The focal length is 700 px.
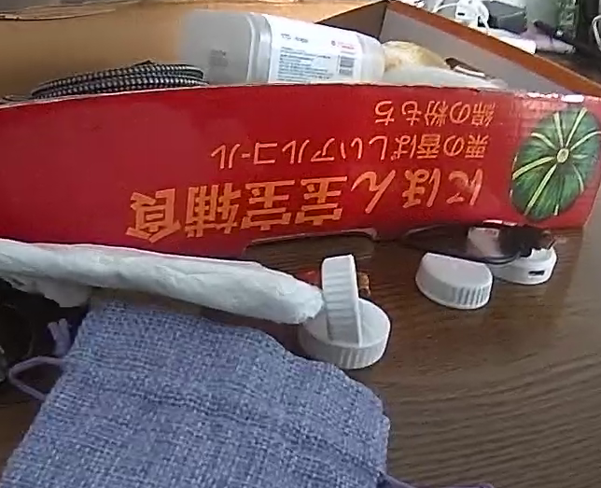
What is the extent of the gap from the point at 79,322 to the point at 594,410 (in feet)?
0.56

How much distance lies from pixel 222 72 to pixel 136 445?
0.20m

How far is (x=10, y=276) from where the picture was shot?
0.18 meters

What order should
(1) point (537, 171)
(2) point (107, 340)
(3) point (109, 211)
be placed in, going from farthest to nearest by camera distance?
(1) point (537, 171) > (3) point (109, 211) > (2) point (107, 340)

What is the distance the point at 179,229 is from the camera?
254mm

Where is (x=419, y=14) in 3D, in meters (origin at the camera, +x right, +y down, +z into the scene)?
(0.086, -0.160, 0.464)

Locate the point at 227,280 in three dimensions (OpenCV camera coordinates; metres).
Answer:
(-0.019, 0.009, 0.177)

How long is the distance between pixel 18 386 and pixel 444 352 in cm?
14.1

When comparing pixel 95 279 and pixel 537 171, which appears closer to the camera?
pixel 95 279

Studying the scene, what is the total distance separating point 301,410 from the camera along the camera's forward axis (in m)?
0.17

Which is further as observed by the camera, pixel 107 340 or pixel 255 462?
pixel 107 340

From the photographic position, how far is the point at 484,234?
29.5 cm

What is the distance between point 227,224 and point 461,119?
10.6 cm

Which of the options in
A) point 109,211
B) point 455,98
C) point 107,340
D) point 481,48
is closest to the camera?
point 107,340

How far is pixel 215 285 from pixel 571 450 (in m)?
0.12

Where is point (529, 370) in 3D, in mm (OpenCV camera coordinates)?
(82, 41, 234)

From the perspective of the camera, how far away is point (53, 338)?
7.46 inches

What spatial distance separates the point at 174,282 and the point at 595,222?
0.887 ft

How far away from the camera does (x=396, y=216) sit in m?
0.29

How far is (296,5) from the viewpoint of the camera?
46.8cm

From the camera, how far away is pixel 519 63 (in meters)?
0.38

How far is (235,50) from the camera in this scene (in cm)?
29.9
